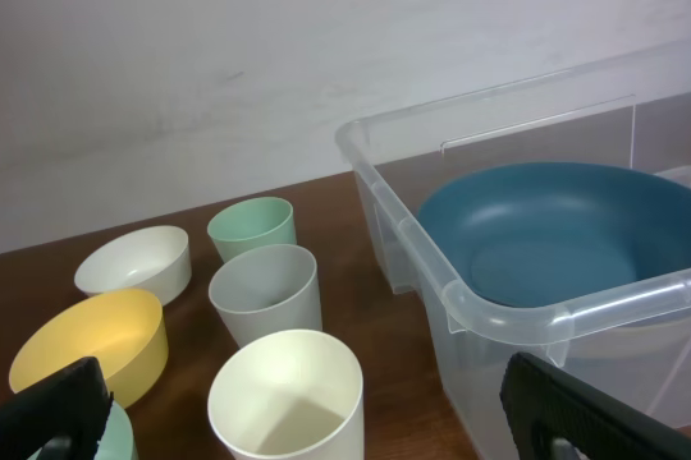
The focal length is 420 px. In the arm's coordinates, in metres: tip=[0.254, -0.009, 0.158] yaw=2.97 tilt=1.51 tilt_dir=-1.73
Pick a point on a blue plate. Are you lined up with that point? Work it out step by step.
Blue plate: pixel (552, 231)
Spot straight below the gripper: below the image
Gap right in the image ≈ 0.187 m
Gap up in the image ≈ 0.246 m
Image right, in the arm's axes = (cos(yaw), sin(yaw)) = (cos(2.97), sin(2.97)) = (-0.985, 0.171)
Image up, in the arm's axes = (-sin(yaw), cos(yaw)) = (-0.171, -0.985)
Move = gap right × image right + gap up × image up = 0.187 × (-0.985, 0.171) + 0.246 × (-0.171, -0.985) = (-0.226, -0.210) m
Goal = tip + move = (0.254, -0.009) + (-0.226, -0.210) = (0.028, -0.219) m
Length of the move = √((-0.226)² + (-0.210)²) = 0.309 m
Lined up (within 0.02 m)? 0.309 ≥ 0.02, so no
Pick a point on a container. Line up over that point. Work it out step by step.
Container: pixel (619, 110)
Spot straight below the gripper: below the image
Gap right in the image ≈ 0.287 m
Gap up in the image ≈ 0.331 m
Image right, in the arm's axes = (cos(yaw), sin(yaw)) = (cos(2.97), sin(2.97)) = (-0.985, 0.171)
Image up, in the arm's axes = (-sin(yaw), cos(yaw)) = (-0.171, -0.985)
Move = gap right × image right + gap up × image up = 0.287 × (-0.985, 0.171) + 0.331 × (-0.171, -0.985) = (-0.339, -0.277) m
Goal = tip + move = (0.254, -0.009) + (-0.339, -0.277) = (-0.085, -0.286) m
Length of the move = √((-0.339)² + (-0.277)²) = 0.438 m
Lined up to begin with (within 0.02 m)? 0.438 ≥ 0.02, so no
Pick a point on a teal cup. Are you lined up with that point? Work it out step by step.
Teal cup: pixel (252, 224)
Spot straight below the gripper: below the image
Gap right in the image ≈ -0.076 m
Gap up in the image ≈ 0.284 m
Image right, in the arm's axes = (cos(yaw), sin(yaw)) = (cos(2.97), sin(2.97)) = (-0.985, 0.171)
Image up, in the arm's axes = (-sin(yaw), cos(yaw)) = (-0.171, -0.985)
Move = gap right × image right + gap up × image up = -0.076 × (-0.985, 0.171) + 0.284 × (-0.171, -0.985) = (0.026, -0.293) m
Goal = tip + move = (0.254, -0.009) + (0.026, -0.293) = (0.280, -0.302) m
Length of the move = √(0.026² + (-0.293)²) = 0.294 m
Lined up (within 0.02 m)? 0.294 ≥ 0.02, so no
